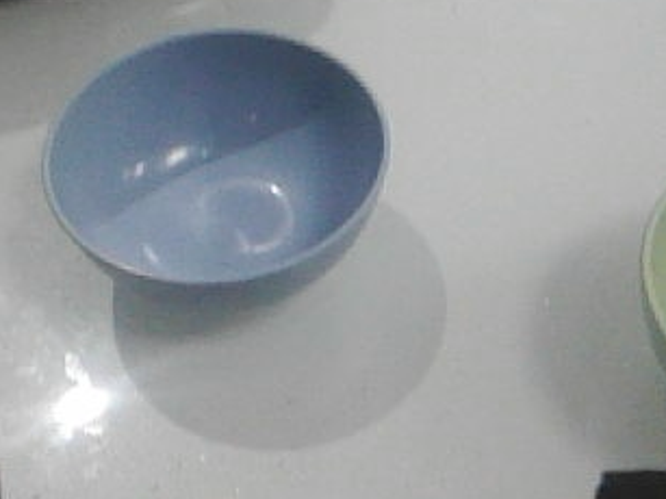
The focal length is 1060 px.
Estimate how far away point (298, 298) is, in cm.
43.6
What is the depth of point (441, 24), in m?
0.524
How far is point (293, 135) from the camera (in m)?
0.463
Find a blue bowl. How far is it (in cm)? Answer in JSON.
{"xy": [218, 159], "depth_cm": 46.8}
